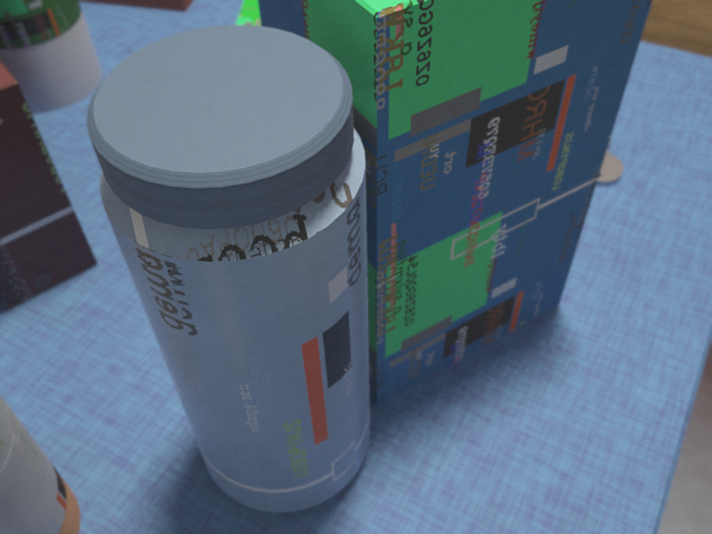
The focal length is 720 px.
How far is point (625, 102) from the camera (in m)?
0.396
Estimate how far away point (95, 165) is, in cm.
37.1
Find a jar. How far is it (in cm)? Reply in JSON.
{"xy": [247, 249], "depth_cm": 14.7}
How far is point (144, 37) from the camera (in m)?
0.451
